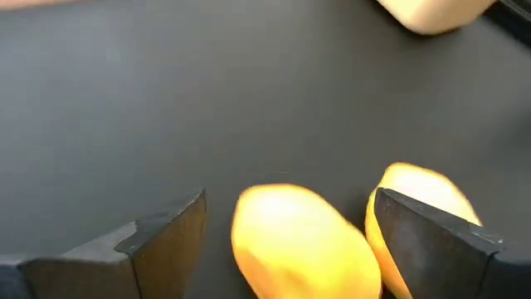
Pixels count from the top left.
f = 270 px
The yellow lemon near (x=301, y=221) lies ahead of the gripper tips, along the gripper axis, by 0.008 m.
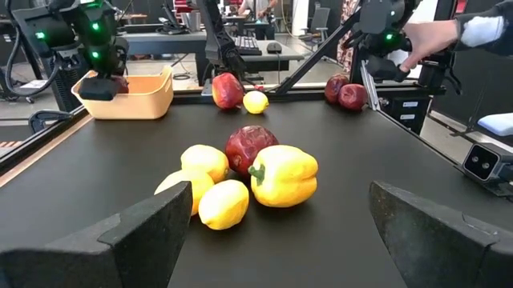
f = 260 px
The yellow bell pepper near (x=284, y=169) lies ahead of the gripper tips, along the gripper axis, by 0.179 m.
